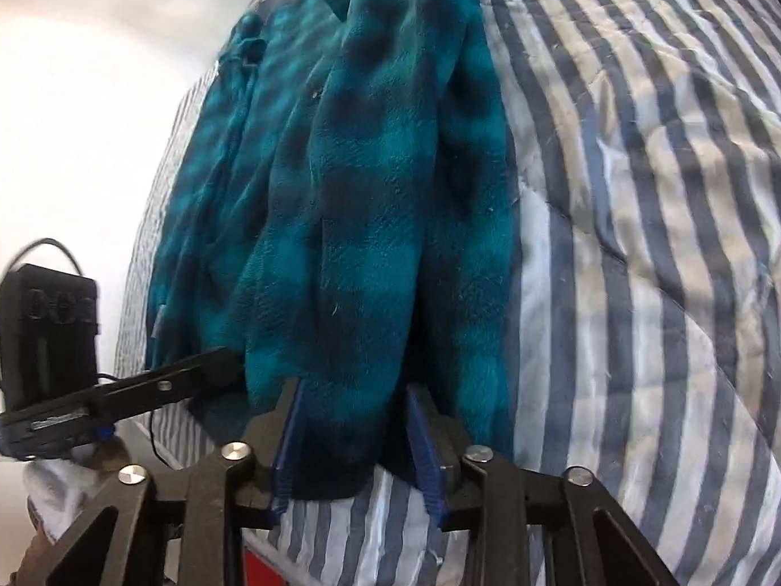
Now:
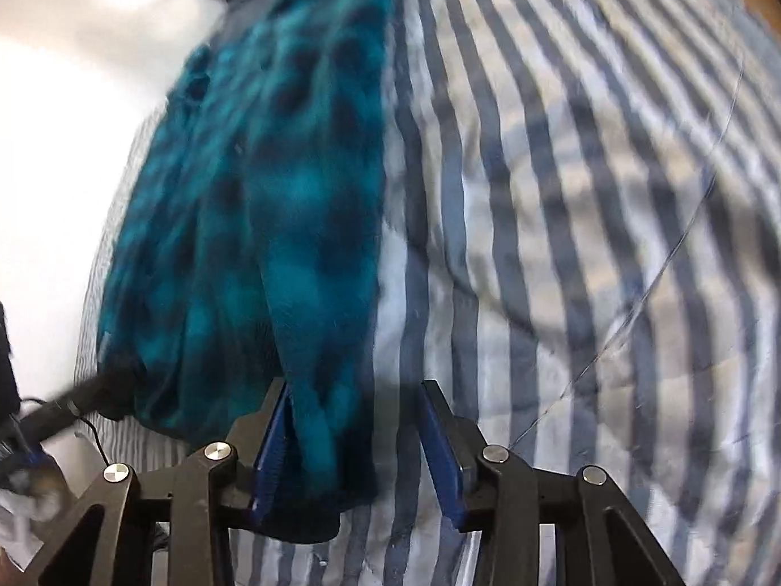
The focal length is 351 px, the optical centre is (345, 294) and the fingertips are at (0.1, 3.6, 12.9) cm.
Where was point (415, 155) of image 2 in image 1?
[543, 112]
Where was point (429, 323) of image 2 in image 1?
[578, 289]
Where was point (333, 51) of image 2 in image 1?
[419, 2]
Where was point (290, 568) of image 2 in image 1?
[394, 567]
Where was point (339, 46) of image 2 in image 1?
out of view
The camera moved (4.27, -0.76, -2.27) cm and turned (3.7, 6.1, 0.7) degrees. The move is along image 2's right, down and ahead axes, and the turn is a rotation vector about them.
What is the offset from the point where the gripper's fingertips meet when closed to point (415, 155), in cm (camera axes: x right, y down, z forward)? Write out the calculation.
Same point in image 1: (543, 112)
Lens distortion: too large to triangulate
Estimated depth ≈ 16.9 cm
Right of the camera ≈ 3.6 cm
Down from the camera ≈ -7.2 cm
Offset = (right, down, depth) − fingertips = (3.6, -7.2, 16.9) − (0.1, 3.6, 12.9) = (3.5, -10.8, 4.0) cm
Between the fingers? no
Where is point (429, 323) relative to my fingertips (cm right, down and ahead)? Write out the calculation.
Same point in image 1: (578, 289)
Lens distortion: too large to triangulate
Estimated depth ≈ 14.5 cm
Right of the camera = (x − centre x) × depth ÷ focal length = (429 − 345) × 14.5 ÷ 351 = 3.5 cm
Down from the camera = (y − centre y) × depth ÷ focal length = (323 − 294) × 14.5 ÷ 351 = 1.2 cm
Offset = (right, down, depth) − fingertips = (3.5, 1.2, 14.5) − (0.1, 3.6, 12.9) = (3.4, -2.4, 1.6) cm
Between the fingers? no
